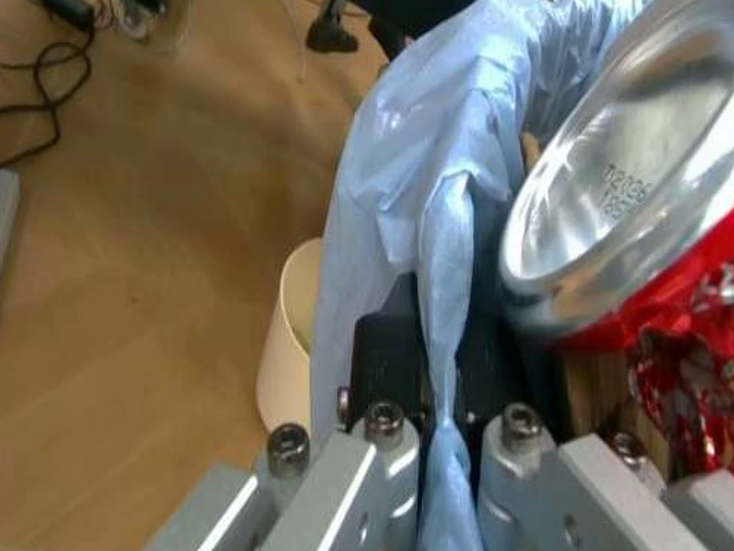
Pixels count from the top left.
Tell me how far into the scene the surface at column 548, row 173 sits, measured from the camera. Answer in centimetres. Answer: Around 11.5 centimetres.
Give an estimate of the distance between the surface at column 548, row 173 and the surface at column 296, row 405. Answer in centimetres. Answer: roughly 70.0 centimetres
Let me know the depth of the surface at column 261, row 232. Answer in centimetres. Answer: Depth: 112.0 centimetres.
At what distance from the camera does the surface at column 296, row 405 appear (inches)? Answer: It's 30.5 inches away.
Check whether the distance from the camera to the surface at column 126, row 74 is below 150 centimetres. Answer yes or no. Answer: yes
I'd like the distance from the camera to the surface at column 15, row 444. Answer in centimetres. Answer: Roughly 71.7 centimetres.
